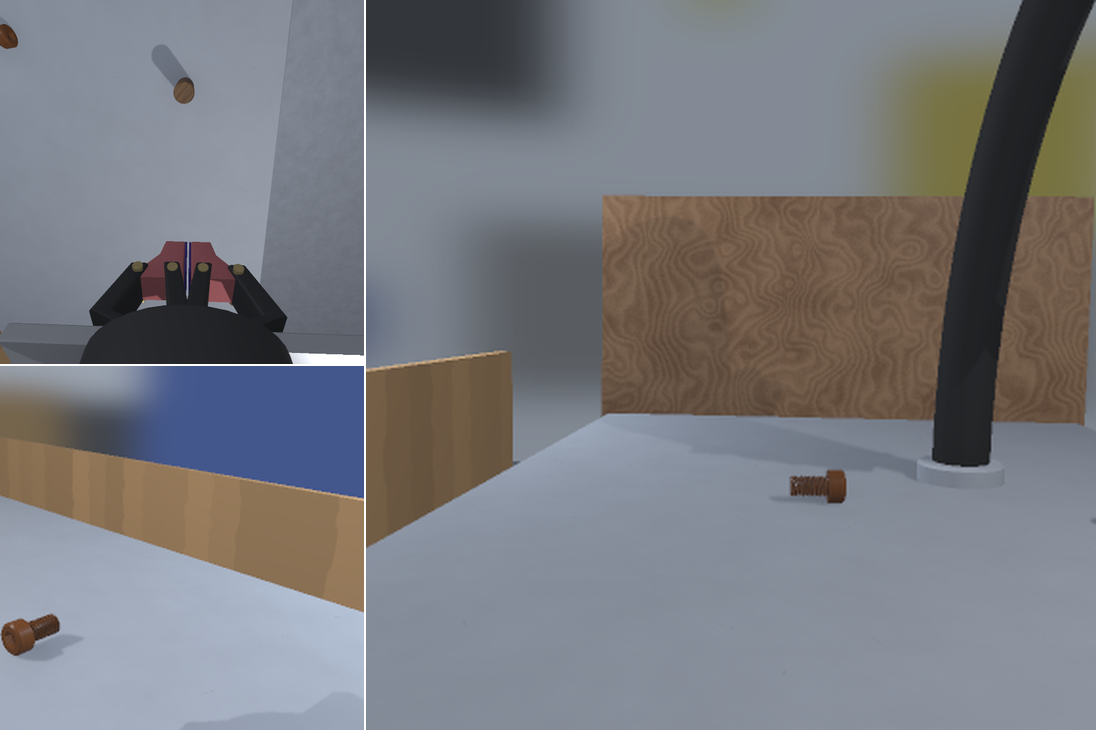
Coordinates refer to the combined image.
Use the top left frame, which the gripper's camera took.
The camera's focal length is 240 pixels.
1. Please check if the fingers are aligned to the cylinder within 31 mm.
No
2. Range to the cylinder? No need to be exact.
332 mm
